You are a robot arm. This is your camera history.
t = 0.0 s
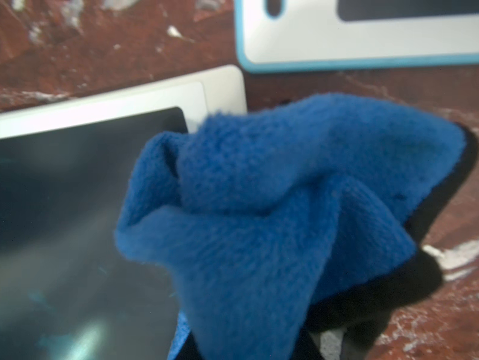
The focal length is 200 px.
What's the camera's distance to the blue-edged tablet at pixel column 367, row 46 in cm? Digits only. 6.0
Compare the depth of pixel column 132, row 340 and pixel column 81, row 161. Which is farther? pixel column 132, row 340
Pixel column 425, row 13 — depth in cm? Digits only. 5.6
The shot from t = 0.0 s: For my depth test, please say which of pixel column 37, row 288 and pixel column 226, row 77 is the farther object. pixel column 37, row 288
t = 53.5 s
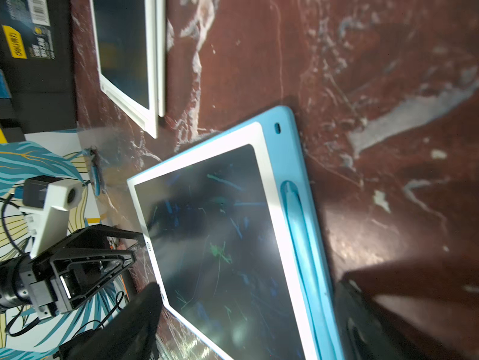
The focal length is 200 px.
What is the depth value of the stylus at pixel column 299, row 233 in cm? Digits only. 9.9
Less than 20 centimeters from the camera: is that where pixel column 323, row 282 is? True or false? true
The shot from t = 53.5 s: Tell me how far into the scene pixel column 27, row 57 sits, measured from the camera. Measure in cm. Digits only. 35.3
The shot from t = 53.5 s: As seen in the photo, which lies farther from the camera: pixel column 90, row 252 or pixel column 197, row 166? pixel column 90, row 252
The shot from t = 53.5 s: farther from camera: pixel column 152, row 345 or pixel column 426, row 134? pixel column 152, row 345
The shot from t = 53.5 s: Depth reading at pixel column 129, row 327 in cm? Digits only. 7.2
